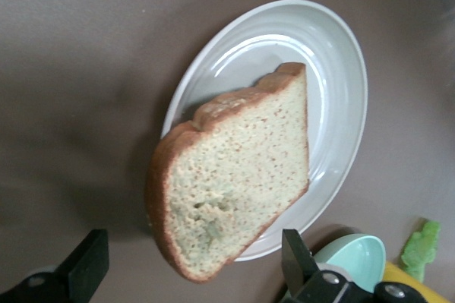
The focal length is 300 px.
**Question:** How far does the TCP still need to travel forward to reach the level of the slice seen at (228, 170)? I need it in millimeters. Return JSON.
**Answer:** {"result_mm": 20}

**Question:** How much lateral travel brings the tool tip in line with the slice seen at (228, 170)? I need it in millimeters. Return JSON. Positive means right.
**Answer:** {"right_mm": 19}

